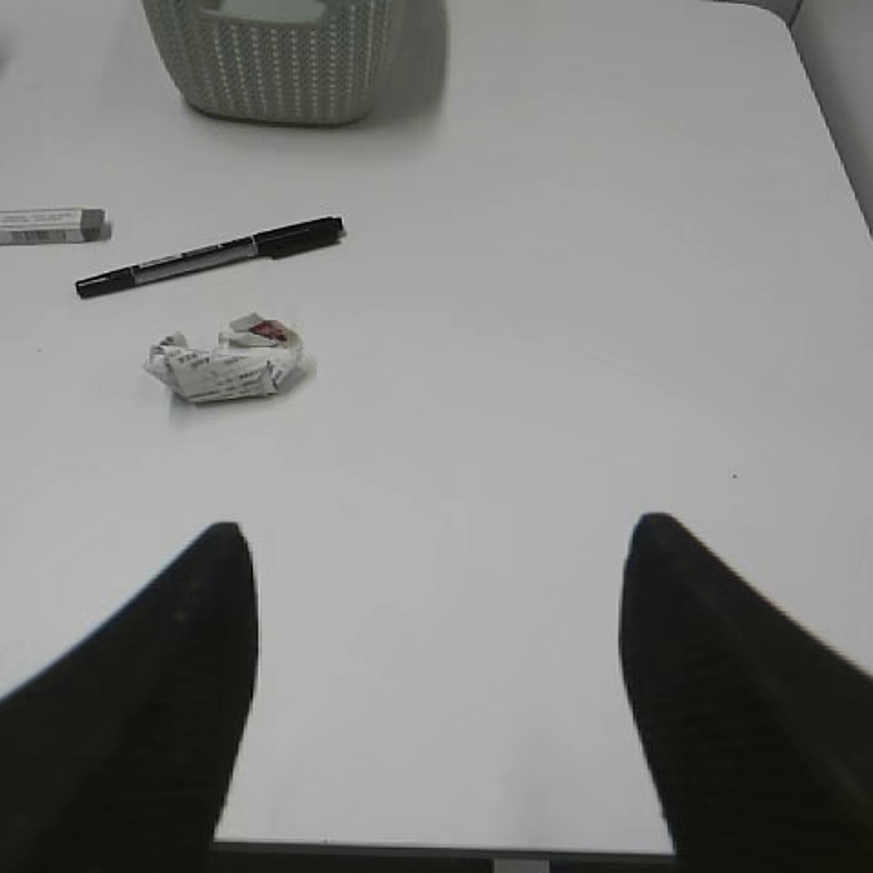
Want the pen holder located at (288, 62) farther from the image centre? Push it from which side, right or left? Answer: Right.
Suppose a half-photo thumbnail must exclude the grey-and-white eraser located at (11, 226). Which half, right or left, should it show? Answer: Right.
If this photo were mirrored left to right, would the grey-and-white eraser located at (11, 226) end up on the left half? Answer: No.
